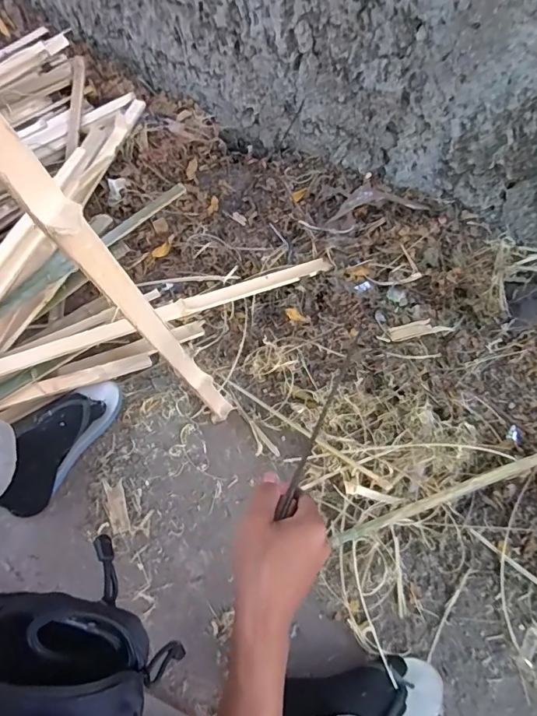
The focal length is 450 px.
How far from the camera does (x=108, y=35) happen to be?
1.06 m

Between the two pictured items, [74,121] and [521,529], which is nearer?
[521,529]

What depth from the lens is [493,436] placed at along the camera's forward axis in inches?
31.33

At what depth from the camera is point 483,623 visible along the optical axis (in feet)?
2.33

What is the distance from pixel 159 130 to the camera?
100.5cm

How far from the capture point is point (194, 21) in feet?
2.98

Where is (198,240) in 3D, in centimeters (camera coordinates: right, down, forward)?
(-14.7, -24.6, 93.7)

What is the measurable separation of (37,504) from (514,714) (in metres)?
0.79

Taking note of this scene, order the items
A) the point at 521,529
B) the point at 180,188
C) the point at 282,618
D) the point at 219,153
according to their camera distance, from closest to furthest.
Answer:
the point at 282,618, the point at 521,529, the point at 180,188, the point at 219,153

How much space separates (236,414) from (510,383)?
50.7cm

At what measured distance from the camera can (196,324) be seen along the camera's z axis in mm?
901

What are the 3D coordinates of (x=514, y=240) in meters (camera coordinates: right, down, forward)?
(0.491, -0.233, 0.893)

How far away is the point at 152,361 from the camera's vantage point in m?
0.87

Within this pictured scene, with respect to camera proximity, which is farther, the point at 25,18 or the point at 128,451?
the point at 25,18

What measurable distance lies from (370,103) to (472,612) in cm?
90.7

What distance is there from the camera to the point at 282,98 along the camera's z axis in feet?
3.08

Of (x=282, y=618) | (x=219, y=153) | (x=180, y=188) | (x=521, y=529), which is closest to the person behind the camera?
(x=282, y=618)

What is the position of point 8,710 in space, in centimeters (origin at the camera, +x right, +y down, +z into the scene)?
(-14.7, 20.0, 25.5)

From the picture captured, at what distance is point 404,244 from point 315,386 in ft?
1.10

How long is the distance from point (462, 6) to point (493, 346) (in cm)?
54.2

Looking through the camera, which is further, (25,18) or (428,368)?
(25,18)

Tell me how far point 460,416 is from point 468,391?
0.181 ft

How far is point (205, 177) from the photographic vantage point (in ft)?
3.38
